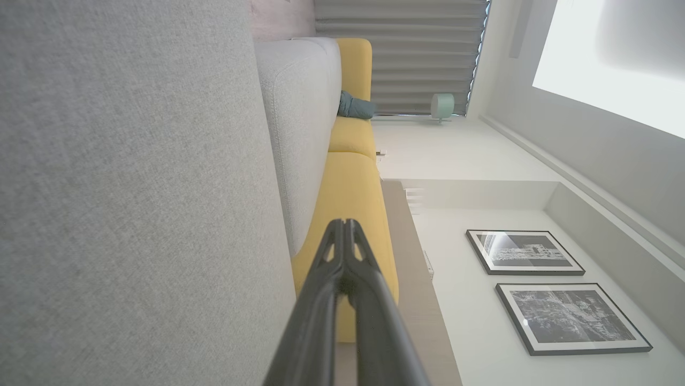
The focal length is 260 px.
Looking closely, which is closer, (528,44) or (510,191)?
(510,191)

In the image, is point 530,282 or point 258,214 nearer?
point 258,214

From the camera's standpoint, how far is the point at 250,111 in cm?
31.9

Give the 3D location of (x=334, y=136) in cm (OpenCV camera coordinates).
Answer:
(-5.9, -50.3, 193.2)

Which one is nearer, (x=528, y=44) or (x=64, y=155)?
(x=64, y=155)

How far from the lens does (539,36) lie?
8.626ft

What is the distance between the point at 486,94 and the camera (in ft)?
11.627

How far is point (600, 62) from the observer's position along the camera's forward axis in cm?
188.5

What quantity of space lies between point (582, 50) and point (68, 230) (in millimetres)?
3147

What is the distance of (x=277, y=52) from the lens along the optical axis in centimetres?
75.4

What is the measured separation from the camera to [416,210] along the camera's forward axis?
2.199m

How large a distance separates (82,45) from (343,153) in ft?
5.404

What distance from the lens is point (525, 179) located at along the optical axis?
2106mm

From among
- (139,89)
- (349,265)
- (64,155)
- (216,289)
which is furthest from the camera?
(216,289)

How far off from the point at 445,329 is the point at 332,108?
1338 mm

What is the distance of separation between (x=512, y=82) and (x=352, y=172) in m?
2.882

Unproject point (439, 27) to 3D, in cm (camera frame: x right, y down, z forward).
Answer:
(120.8, -221.6, 319.9)

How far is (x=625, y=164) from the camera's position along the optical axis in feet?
5.663

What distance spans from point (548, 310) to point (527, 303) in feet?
0.331

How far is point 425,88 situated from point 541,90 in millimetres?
1407

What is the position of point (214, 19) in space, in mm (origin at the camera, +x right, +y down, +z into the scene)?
(-118, -172, 236)

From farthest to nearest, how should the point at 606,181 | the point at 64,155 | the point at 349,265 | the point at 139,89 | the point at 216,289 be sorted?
1. the point at 606,181
2. the point at 216,289
3. the point at 139,89
4. the point at 64,155
5. the point at 349,265

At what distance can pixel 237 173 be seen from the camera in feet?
0.917
